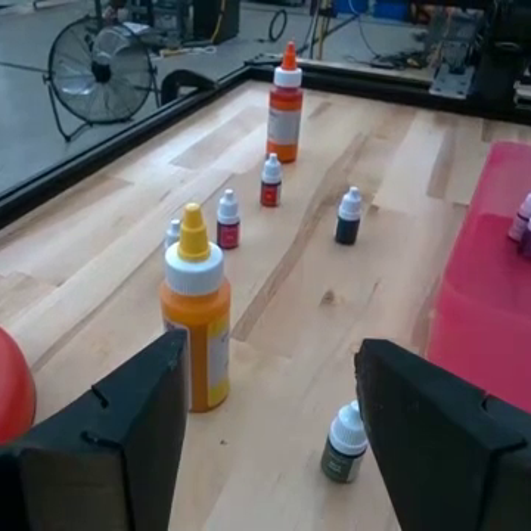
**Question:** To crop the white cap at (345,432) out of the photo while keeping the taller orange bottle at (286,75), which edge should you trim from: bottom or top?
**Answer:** Bottom.

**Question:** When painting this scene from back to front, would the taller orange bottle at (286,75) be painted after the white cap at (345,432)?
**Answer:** No.

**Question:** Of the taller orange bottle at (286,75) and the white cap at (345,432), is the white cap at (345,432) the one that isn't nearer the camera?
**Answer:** No.

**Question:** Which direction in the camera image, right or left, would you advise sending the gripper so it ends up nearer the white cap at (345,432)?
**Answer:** Right.

